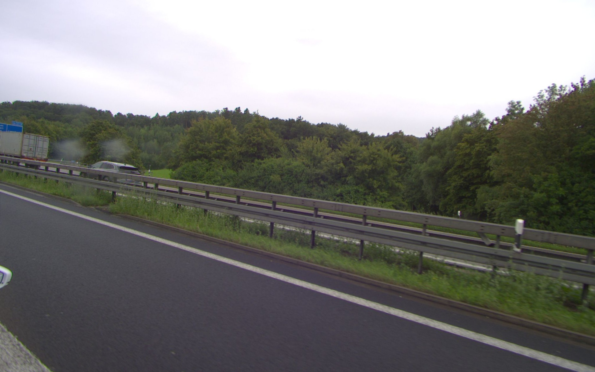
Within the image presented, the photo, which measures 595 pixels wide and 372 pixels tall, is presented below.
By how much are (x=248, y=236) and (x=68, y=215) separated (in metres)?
5.40

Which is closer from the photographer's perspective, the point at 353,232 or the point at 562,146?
the point at 353,232

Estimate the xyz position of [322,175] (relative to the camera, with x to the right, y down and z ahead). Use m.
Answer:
(2.18, -1.66, 27.98)

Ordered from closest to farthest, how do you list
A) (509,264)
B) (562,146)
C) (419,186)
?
1. (509,264)
2. (562,146)
3. (419,186)

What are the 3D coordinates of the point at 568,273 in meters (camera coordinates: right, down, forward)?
(4.47, 1.26, 5.07)

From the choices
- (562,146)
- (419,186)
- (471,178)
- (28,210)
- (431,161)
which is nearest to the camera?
(28,210)

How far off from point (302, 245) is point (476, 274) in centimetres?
394

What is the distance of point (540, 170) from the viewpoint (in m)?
19.4

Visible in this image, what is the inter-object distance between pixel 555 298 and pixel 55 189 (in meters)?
17.7

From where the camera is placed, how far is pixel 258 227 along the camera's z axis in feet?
29.1

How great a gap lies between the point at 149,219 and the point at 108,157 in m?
48.4

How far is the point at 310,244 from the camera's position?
8052 mm

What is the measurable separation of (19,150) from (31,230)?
36.8 meters

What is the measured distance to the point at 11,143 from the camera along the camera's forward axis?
34678 mm

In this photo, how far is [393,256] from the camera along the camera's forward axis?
7.29 meters

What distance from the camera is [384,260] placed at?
6797mm

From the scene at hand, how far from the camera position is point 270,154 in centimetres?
3314

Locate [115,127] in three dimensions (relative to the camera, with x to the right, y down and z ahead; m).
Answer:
(-36.11, -12.67, 60.08)

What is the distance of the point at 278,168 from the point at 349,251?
71.4ft

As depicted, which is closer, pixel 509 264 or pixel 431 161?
pixel 509 264

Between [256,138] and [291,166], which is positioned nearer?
[291,166]

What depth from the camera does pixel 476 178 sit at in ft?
112

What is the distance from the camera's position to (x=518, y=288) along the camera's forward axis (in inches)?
216
